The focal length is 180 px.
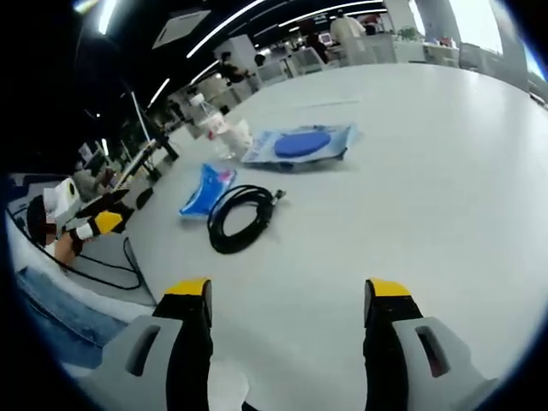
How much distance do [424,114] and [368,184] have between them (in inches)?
9.36

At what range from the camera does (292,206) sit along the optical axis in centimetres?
23.5

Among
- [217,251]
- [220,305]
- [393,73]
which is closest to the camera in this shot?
[220,305]

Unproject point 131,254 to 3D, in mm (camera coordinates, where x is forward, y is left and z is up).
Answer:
(358, 427, -154)

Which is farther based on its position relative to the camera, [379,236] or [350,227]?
[350,227]

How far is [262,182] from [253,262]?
5.56 inches

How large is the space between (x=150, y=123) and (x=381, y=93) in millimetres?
946

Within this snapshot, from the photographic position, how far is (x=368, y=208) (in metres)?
0.185

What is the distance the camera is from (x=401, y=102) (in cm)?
30.9

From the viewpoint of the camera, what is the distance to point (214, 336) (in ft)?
0.484

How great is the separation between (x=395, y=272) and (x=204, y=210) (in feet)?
0.980

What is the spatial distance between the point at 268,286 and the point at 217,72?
5854mm

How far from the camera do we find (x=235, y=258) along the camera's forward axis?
21.5 centimetres

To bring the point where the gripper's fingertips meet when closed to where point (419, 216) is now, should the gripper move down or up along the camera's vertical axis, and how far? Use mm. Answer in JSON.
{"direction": "up", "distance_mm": 39}

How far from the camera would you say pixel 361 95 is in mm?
401

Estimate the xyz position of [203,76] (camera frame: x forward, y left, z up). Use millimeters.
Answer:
(4044, 2353, 3636)

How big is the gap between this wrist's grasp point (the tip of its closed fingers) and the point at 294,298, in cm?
4.5

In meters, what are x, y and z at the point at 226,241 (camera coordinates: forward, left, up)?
(0.231, 0.076, -0.055)

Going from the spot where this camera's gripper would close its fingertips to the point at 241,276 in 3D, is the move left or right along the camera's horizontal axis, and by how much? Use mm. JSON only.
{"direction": "left", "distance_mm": 59}

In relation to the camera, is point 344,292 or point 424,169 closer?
point 344,292

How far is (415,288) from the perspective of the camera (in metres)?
0.110

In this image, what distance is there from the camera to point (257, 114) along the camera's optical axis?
0.617 m

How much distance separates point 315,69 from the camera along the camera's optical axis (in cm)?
221.2

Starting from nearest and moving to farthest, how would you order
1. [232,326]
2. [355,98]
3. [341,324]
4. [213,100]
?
[341,324] → [232,326] → [355,98] → [213,100]

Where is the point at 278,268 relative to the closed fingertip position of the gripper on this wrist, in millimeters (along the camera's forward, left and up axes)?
(55, 16, -17)

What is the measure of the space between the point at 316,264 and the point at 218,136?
315 millimetres

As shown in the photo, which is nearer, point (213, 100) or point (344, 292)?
point (344, 292)
